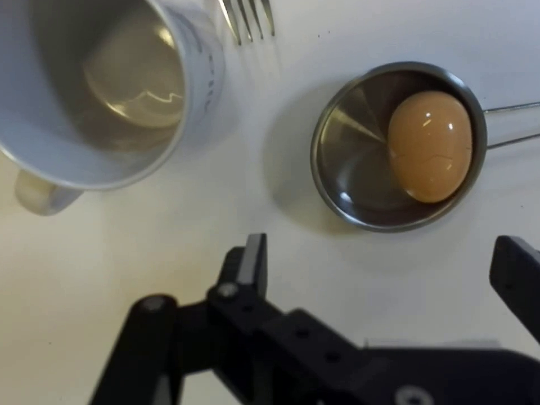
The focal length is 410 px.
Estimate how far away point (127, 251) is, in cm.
27.7
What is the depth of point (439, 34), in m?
0.232
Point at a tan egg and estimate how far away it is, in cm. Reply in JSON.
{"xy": [431, 127], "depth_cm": 21.5}
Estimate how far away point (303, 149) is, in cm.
25.4
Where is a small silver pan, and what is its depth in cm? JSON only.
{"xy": [363, 194], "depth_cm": 25.4}
